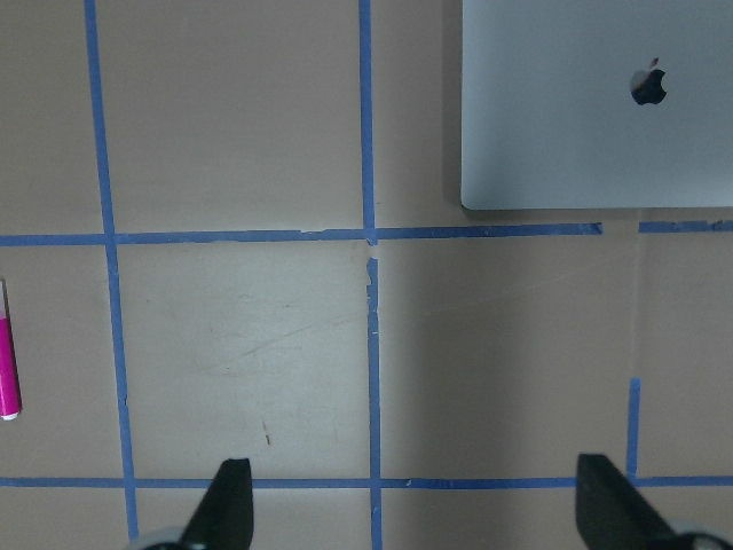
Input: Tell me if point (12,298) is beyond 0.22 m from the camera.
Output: Yes.
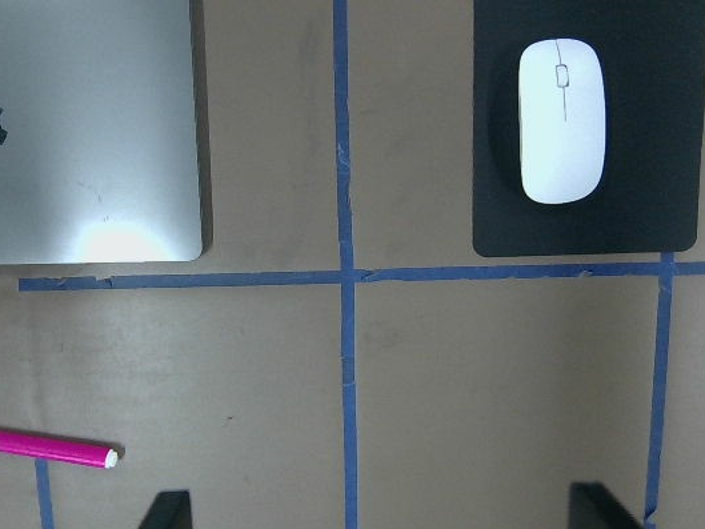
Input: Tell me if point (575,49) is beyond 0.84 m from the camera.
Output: No.
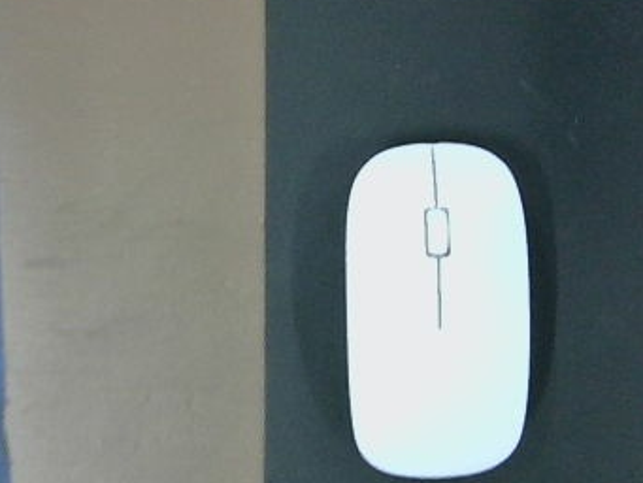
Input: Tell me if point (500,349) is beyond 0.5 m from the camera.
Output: No.
